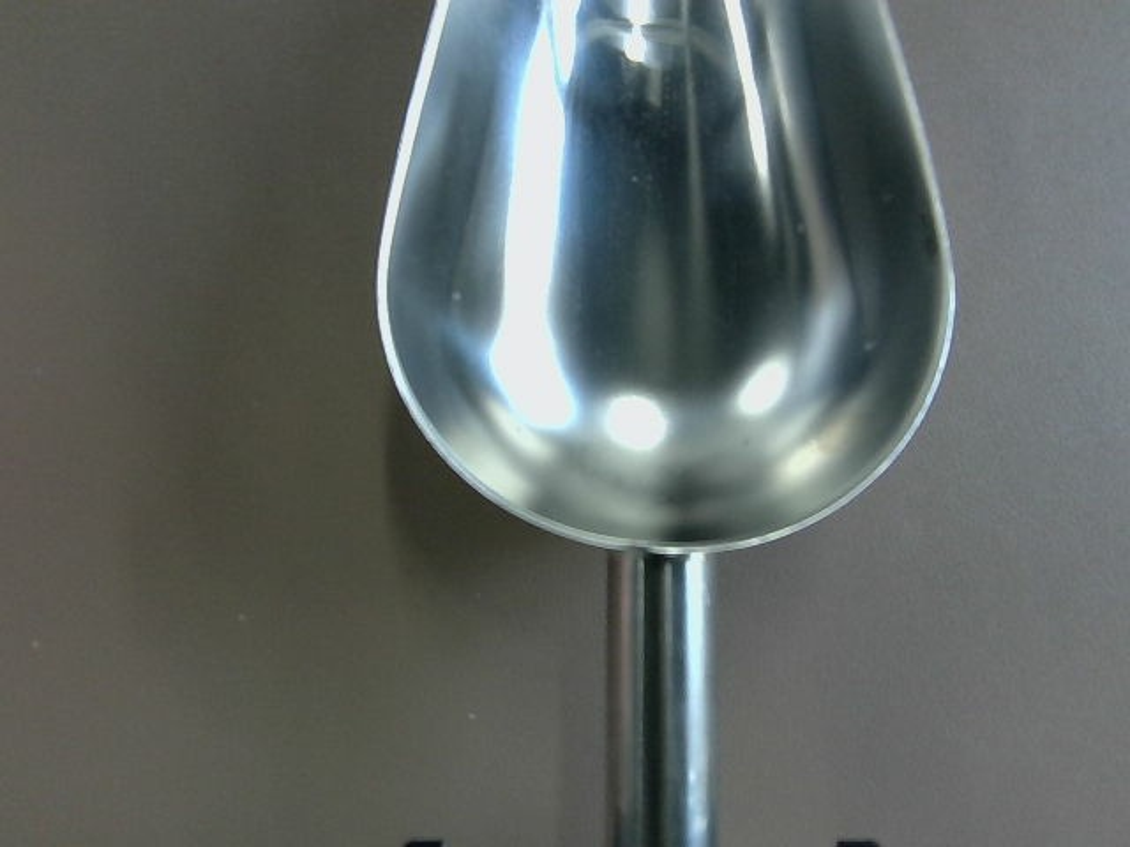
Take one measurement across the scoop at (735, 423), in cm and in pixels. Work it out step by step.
True size ≈ 8.4 cm
Endpoints: (419, 423), (917, 423)
Size in pixels = 917 - 419 = 498 px
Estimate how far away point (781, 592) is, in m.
0.179
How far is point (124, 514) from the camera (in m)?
0.182
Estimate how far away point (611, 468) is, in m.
0.142
